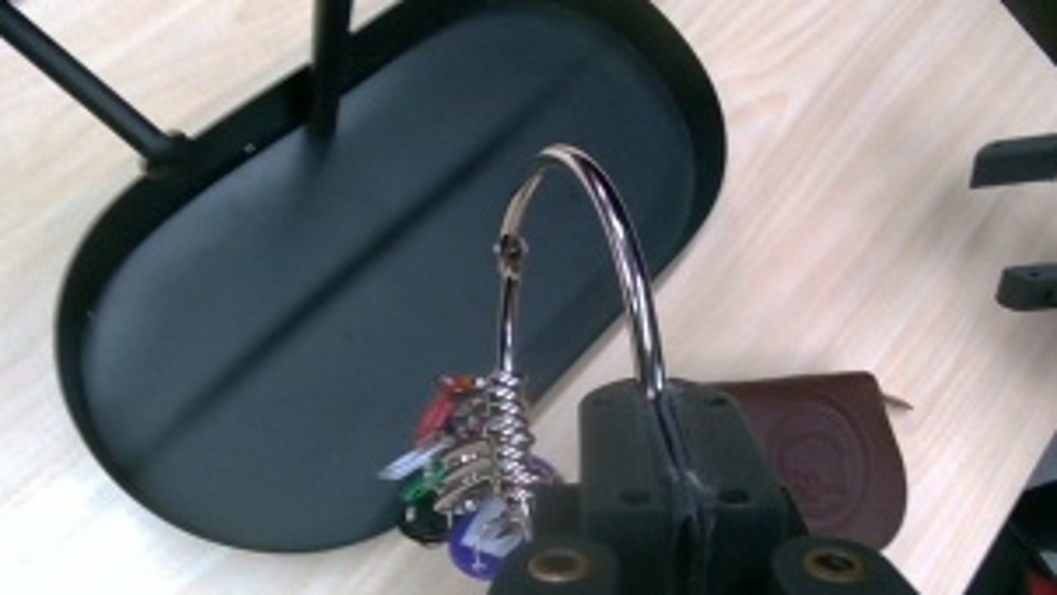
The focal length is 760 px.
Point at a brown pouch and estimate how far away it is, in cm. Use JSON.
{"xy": [813, 414], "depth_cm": 33.5}
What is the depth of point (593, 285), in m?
0.341
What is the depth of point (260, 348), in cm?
28.8
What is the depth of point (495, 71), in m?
0.342
